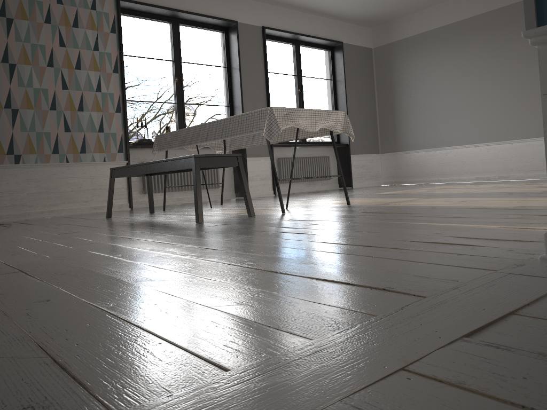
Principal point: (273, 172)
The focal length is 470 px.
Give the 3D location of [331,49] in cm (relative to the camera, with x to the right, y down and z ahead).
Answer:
(106, -224, 859)

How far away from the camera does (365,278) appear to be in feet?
3.75

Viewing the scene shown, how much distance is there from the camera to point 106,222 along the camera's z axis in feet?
12.3

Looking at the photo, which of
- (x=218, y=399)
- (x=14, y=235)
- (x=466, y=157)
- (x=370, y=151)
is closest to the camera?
(x=218, y=399)

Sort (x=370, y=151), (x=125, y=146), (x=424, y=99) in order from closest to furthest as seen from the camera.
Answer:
(x=125, y=146) < (x=424, y=99) < (x=370, y=151)

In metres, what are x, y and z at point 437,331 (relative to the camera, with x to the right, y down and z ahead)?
(0.26, 0.25, 0.74)

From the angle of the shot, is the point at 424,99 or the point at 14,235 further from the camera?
the point at 424,99

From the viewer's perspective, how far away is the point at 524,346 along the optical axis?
2.19 feet

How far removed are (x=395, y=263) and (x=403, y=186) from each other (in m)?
6.70

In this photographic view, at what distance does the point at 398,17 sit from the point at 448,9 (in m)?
0.94

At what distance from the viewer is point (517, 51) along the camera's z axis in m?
7.01

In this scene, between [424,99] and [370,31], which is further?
[370,31]

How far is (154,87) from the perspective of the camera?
3967 cm

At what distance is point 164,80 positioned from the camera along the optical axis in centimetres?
4029

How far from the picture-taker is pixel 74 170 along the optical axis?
214 inches

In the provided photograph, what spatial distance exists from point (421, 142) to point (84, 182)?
561 centimetres

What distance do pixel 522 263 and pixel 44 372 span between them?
3.57ft

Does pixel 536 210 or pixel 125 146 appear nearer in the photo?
pixel 536 210

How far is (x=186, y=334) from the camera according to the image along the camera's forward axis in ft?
2.66

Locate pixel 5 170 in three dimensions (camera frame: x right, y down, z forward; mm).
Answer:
(-2822, -28, 4979)

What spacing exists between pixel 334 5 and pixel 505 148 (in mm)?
3490

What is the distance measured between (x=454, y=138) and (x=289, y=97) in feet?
138

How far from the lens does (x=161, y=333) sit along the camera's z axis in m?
0.82
